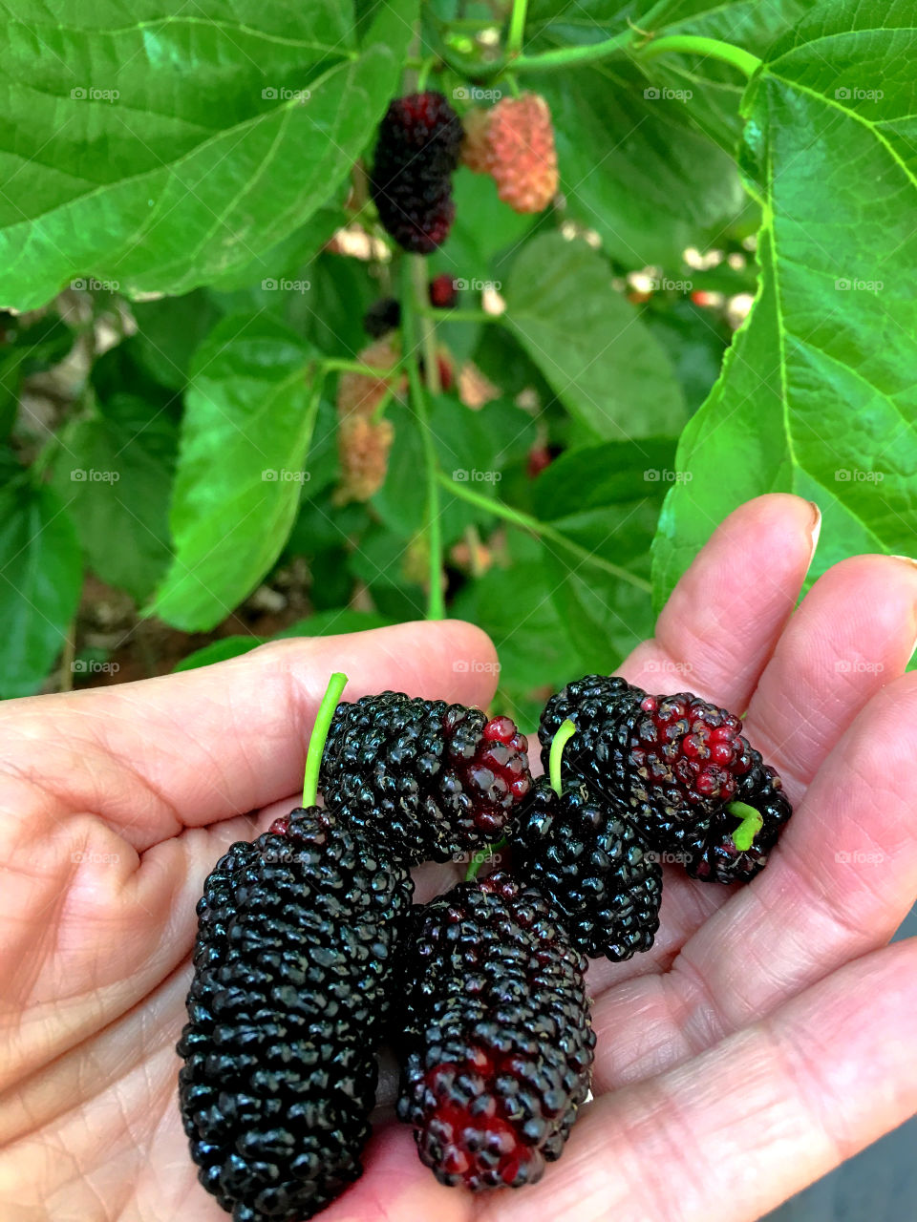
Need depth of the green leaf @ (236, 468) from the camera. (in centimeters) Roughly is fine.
~27 cm
